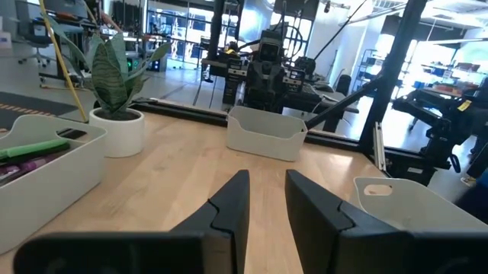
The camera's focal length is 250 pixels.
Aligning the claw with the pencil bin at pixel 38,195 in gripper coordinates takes 23 centimeters left and 9 centimeters down.
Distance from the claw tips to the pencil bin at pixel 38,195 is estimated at 28 centimeters.
